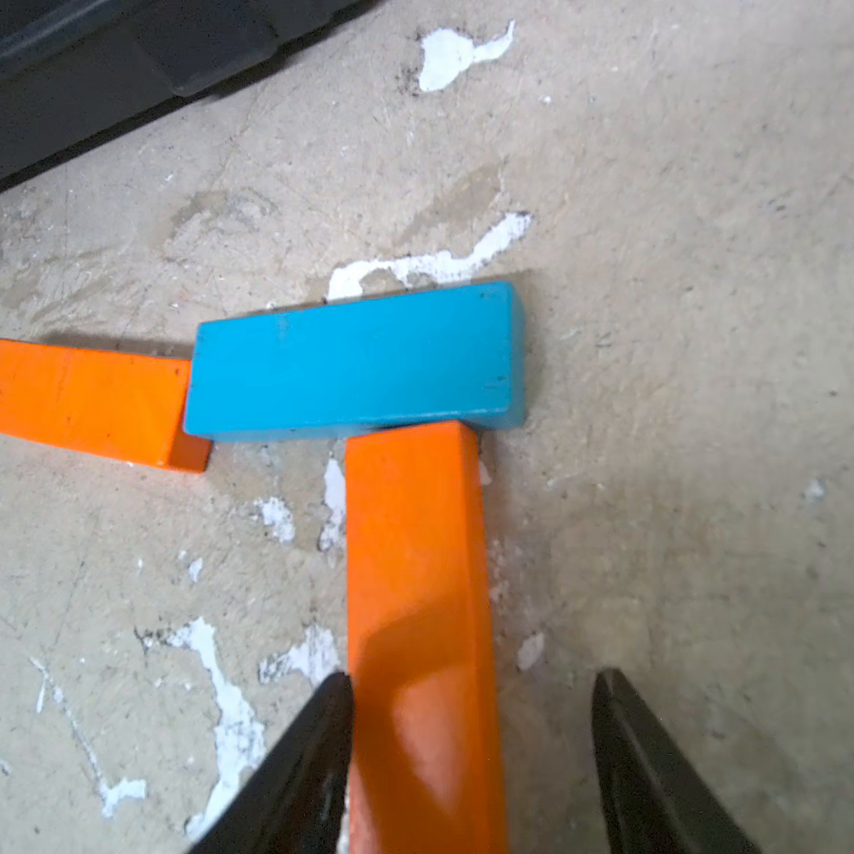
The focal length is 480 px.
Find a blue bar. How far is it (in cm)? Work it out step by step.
Pixel: (357, 365)
Edges: (350, 302), (357, 435)
Size in the image = sqrt((357 - 350)^2 + (435 - 302)^2) = 133 px
True size: about 3.1 cm
Depth = focal length * true size / size in the image = 480 * 3.1 / 133 = 11.2 cm
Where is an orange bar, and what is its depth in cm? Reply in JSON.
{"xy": [419, 554], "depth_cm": 10.0}
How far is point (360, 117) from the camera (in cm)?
15.2
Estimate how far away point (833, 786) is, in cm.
8.5
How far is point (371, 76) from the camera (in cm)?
15.3
